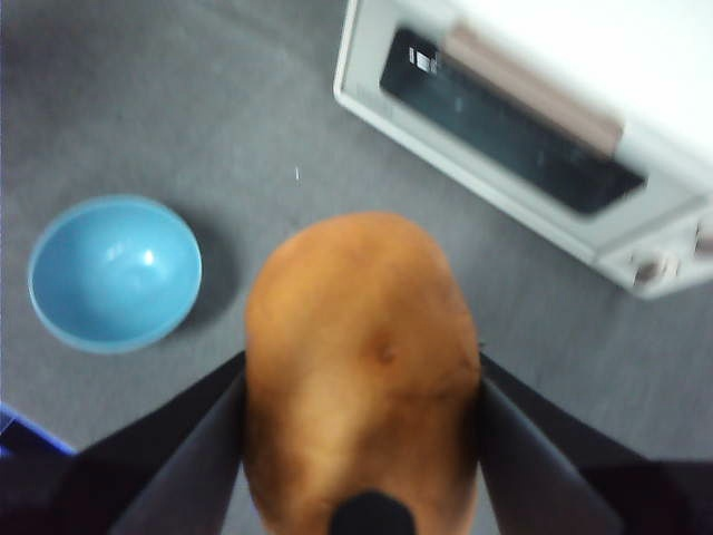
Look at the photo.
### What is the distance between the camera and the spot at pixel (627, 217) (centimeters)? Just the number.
41.3

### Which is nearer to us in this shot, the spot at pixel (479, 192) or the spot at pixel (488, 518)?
spot at pixel (488, 518)

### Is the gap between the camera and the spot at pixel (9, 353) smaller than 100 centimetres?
Yes

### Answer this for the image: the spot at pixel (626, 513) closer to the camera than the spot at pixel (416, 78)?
Yes

